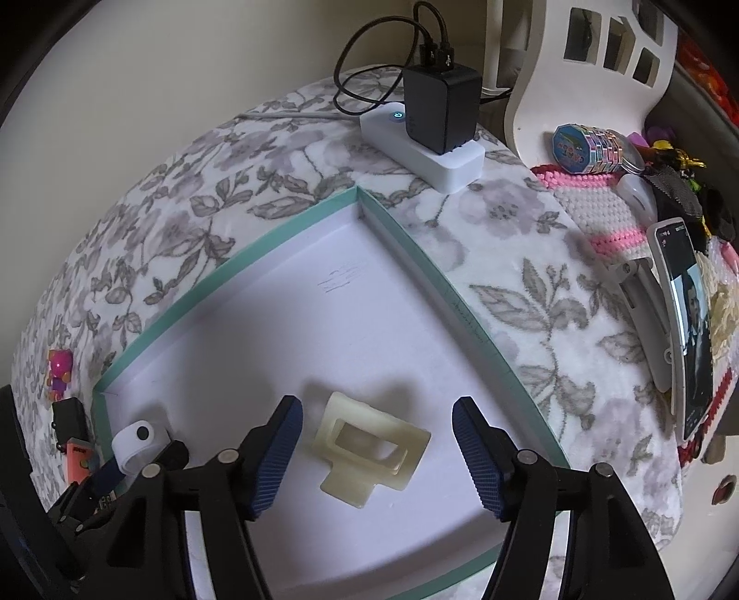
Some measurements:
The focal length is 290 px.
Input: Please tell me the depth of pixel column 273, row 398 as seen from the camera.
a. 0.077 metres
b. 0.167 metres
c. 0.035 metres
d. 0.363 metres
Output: b
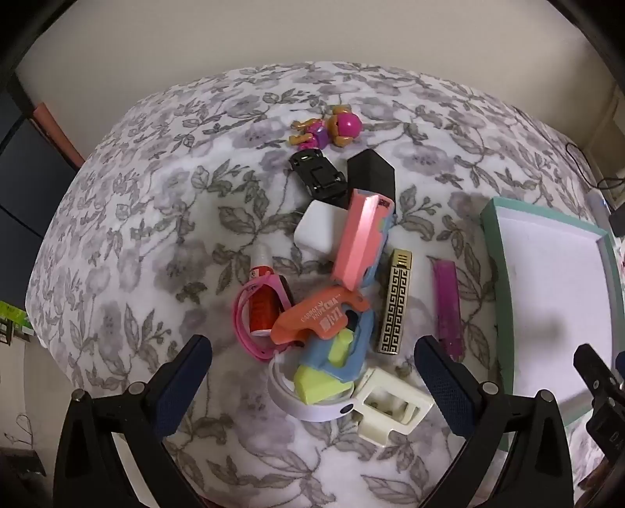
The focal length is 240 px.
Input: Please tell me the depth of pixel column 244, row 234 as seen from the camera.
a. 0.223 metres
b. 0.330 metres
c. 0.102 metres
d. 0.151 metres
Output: a
